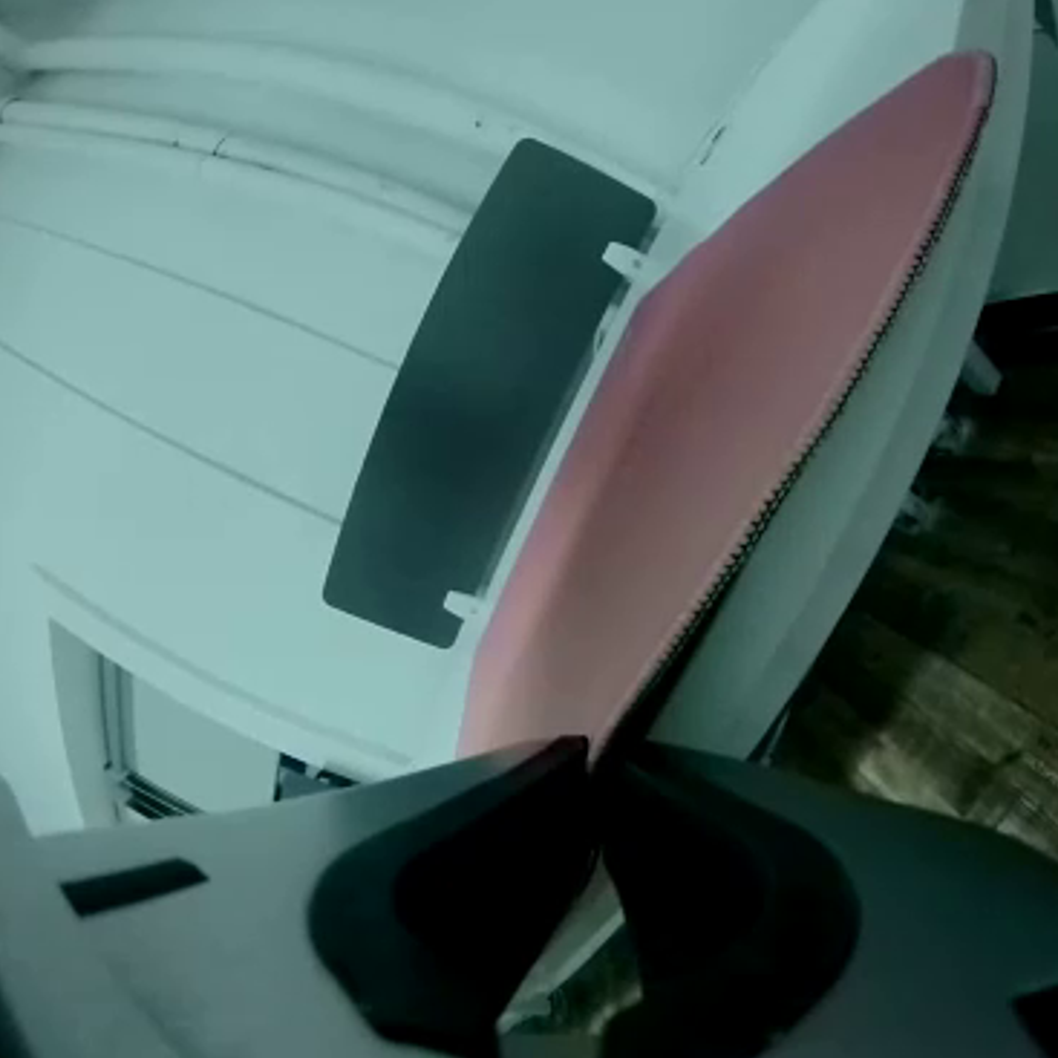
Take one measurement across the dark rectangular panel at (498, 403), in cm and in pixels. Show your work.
Actual span ≈ 23.9 cm
Edges: (405, 359), (554, 429)
Span in pixels = √((554 − 405)² + (429 − 359)²) = 165 px
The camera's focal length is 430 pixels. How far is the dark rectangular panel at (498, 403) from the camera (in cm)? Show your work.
Depth = focal length × actual span ÷ span in pixels = 430 × 23.9 ÷ 165 = 62.3 cm
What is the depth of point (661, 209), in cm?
58.8
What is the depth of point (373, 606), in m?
0.648
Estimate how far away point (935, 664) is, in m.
0.663
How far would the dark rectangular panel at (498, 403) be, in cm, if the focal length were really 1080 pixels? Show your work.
Depth = focal length × actual span ÷ span in pixels = 1080 × 23.9 ÷ 165 = 156.4 cm
